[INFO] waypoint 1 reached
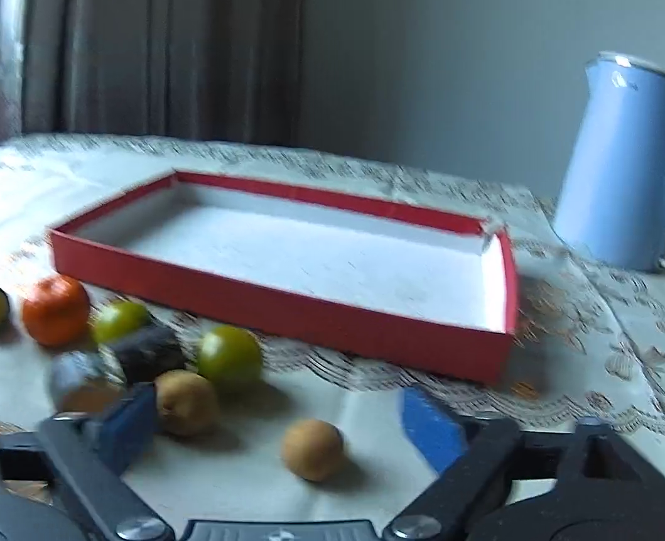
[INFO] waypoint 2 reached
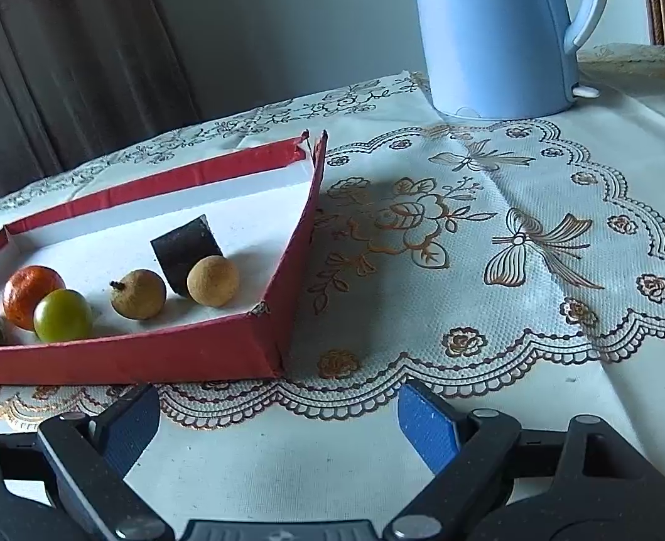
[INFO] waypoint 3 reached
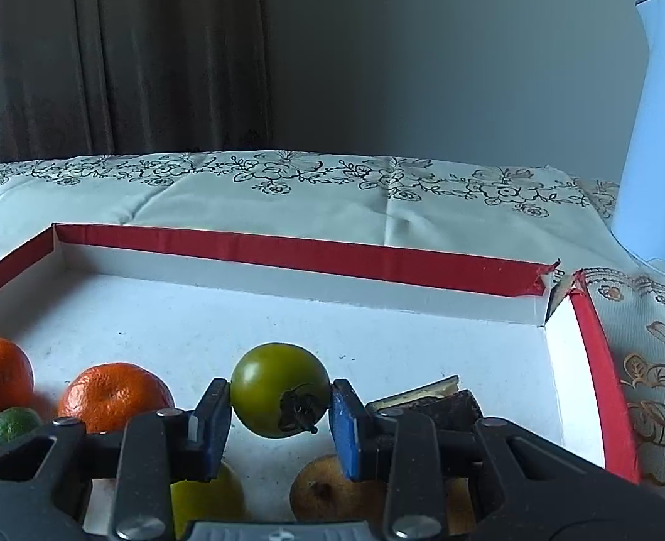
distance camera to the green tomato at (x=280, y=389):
12.8 centimeters
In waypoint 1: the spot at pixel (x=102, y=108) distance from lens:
86.7 centimeters
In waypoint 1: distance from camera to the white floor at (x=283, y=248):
37.7 centimeters
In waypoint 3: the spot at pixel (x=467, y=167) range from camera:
50.4 centimeters
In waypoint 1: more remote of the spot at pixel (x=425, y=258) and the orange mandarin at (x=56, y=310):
the spot at pixel (x=425, y=258)
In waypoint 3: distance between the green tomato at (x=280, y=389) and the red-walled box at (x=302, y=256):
12.8 centimeters
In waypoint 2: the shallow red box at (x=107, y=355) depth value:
18.4 centimeters
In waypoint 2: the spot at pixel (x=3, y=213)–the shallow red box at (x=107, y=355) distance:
52.6 centimeters
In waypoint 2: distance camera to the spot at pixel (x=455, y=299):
20.5 centimeters
